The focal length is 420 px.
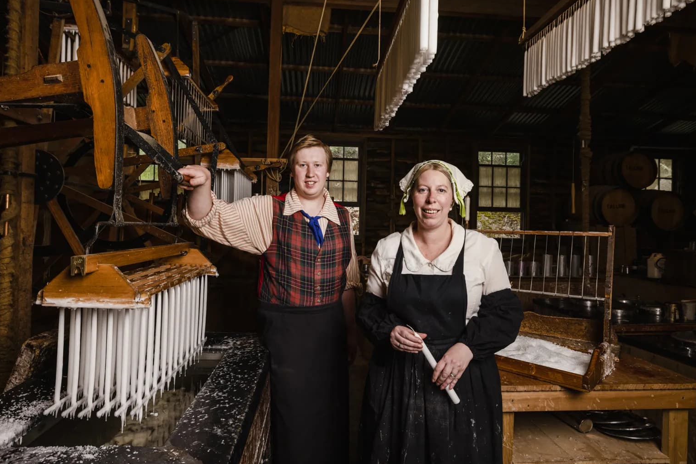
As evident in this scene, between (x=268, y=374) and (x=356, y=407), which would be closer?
(x=268, y=374)

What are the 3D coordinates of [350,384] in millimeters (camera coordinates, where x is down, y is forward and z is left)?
(1643, 4579, -28)

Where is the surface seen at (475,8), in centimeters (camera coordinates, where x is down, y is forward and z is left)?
(-304, 574, -173)

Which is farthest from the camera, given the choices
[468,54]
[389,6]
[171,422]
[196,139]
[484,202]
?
[484,202]

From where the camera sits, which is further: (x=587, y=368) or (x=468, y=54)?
(x=468, y=54)

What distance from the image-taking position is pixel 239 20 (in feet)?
21.4

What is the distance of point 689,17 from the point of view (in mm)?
5736

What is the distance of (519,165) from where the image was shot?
10.5m

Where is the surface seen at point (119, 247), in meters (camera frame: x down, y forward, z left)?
(0.13, 3.56, 1.92)

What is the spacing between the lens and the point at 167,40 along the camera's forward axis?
7.02 meters

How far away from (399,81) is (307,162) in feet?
2.38

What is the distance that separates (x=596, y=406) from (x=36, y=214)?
3466 mm

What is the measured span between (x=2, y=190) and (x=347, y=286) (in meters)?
1.94

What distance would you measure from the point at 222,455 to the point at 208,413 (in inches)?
10.3

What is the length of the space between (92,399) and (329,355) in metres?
1.22

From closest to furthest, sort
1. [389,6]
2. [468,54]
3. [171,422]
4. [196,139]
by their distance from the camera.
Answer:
[171,422], [196,139], [389,6], [468,54]

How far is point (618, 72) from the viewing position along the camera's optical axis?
25.9 feet

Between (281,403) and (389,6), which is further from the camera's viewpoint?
(389,6)

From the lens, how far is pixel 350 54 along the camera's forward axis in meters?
7.65

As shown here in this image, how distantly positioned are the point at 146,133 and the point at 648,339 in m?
3.97

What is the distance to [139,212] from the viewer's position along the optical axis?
5.68 metres

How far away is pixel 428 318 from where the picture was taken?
193 cm

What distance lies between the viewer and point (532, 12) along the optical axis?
19.2ft
